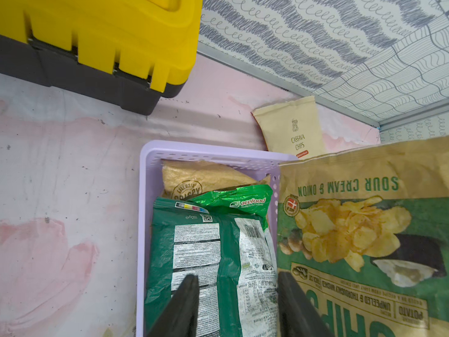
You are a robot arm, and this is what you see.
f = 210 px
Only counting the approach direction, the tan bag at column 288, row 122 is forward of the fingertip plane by 38.8 cm.
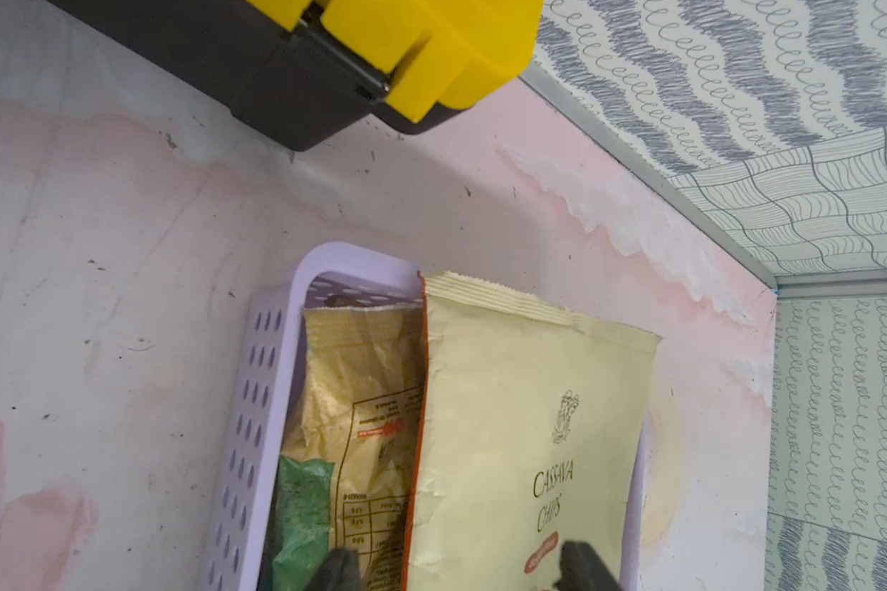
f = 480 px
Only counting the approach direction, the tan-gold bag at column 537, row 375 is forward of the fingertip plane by 13.1 cm.
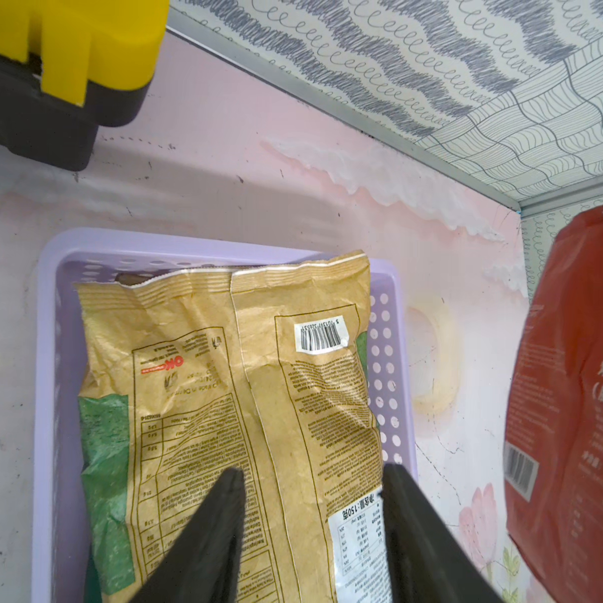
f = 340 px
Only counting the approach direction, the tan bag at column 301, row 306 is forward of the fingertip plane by 15.5 cm.
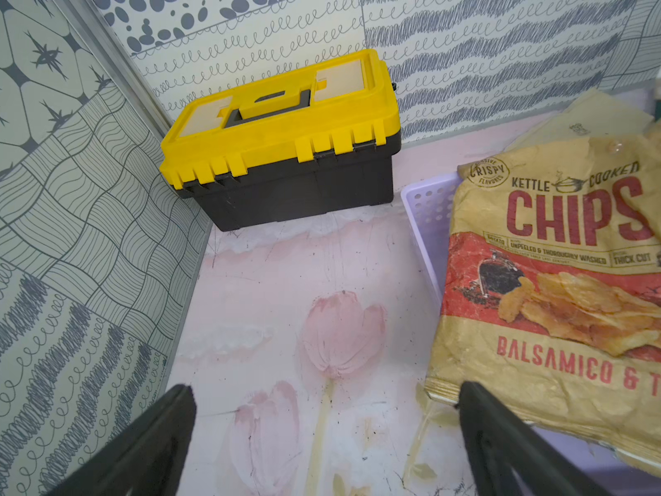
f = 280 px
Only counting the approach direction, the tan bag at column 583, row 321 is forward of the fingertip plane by 10.9 cm.
